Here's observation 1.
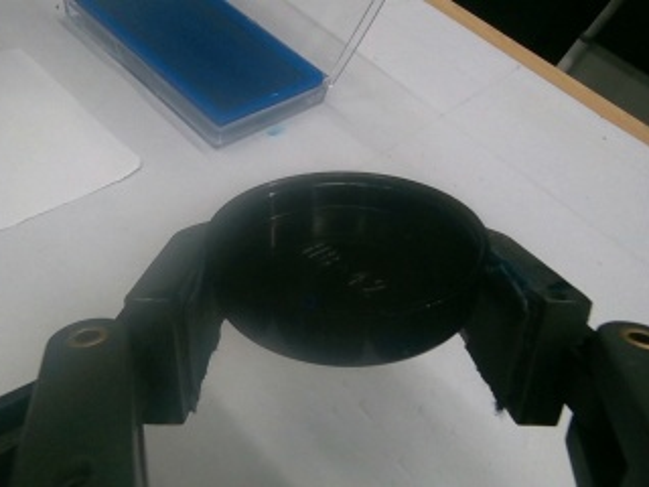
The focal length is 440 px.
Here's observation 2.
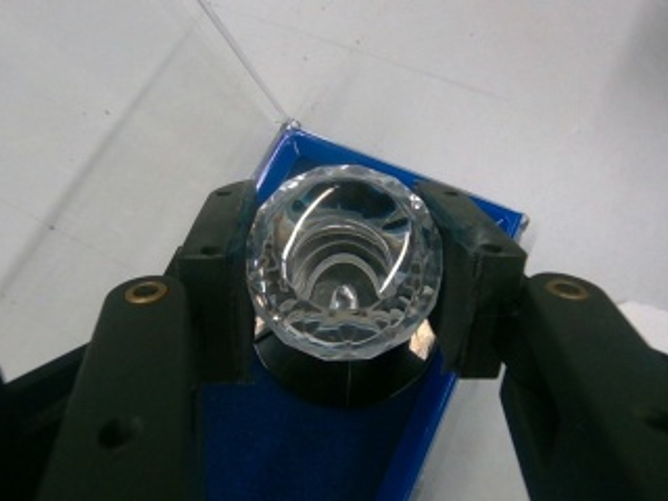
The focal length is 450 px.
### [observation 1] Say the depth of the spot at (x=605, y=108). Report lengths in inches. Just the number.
17.1

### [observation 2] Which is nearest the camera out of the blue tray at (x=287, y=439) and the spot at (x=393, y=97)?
blue tray at (x=287, y=439)

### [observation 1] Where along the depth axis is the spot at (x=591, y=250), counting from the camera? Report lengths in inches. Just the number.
10.2

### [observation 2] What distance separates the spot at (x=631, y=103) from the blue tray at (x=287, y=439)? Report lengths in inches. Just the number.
6.6

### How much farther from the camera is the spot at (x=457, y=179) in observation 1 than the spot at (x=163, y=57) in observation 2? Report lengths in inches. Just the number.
2.8

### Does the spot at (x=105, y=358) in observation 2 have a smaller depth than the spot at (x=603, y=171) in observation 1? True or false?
True.

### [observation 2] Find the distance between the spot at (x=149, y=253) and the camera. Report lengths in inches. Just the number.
6.4

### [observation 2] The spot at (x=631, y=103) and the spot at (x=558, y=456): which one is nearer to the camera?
spot at (x=558, y=456)

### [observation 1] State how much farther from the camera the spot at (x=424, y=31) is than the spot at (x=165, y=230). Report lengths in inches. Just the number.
7.8

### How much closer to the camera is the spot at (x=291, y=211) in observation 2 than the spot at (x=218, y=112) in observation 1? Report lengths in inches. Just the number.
4.4

